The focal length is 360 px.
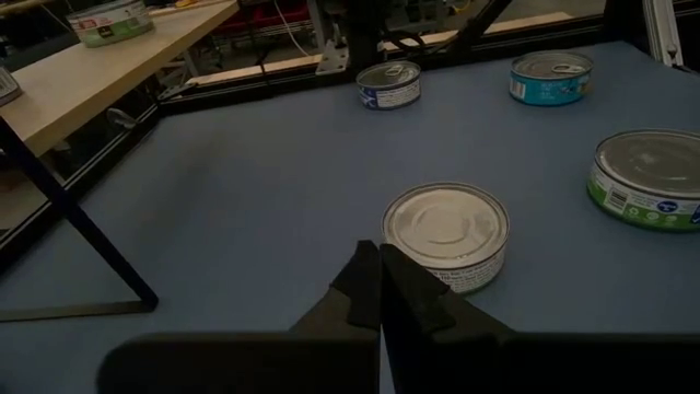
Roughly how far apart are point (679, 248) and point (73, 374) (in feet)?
1.376

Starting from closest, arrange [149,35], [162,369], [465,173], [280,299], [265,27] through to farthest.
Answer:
[162,369] < [280,299] < [465,173] < [149,35] < [265,27]

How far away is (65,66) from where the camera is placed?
353 millimetres

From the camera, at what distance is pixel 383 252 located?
3.91 inches

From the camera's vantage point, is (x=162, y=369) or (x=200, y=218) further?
(x=200, y=218)

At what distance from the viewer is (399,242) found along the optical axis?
237mm

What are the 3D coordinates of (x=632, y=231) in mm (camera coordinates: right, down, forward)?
(198, 22, 248)

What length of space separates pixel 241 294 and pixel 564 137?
0.332 metres

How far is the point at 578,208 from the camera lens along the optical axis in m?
0.274

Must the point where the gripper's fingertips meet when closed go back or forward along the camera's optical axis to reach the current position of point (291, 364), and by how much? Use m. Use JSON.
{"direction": "back", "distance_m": 0.074}

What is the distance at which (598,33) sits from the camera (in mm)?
500

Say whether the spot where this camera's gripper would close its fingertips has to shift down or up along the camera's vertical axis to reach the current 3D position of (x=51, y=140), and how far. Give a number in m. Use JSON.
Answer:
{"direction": "up", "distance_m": 0.055}

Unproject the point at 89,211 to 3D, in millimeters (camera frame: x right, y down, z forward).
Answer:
(-308, 13, 410)

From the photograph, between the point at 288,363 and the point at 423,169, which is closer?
the point at 288,363

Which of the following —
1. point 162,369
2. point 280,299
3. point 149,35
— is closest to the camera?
point 162,369

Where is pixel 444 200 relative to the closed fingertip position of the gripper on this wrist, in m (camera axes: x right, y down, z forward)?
(0.057, -0.019, 0.149)

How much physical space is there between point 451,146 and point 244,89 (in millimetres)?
373

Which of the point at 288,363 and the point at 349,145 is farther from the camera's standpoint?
the point at 349,145

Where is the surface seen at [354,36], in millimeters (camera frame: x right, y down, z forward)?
(4, -246, 532)

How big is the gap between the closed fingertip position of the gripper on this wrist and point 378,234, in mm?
184

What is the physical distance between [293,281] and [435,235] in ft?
0.371

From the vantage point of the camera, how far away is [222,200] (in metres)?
0.375

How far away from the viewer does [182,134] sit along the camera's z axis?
536 mm

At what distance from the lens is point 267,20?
3327mm

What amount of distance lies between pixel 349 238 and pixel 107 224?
27.7cm

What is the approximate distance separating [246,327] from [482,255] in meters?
0.167

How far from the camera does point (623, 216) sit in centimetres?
25.0
